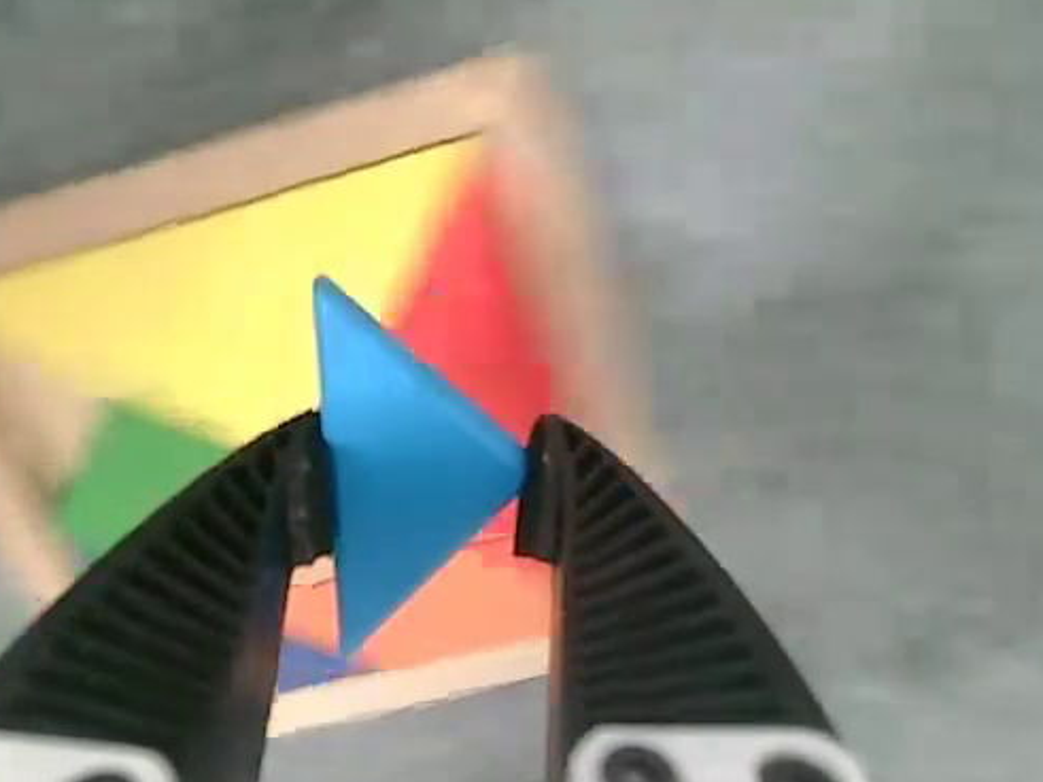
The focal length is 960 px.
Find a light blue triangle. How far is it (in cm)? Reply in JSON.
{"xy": [385, 383], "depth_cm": 11.8}
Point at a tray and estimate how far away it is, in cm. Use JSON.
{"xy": [179, 179], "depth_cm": 15.4}
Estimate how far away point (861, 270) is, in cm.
17.8
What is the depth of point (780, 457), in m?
0.192
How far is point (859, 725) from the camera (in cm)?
22.1
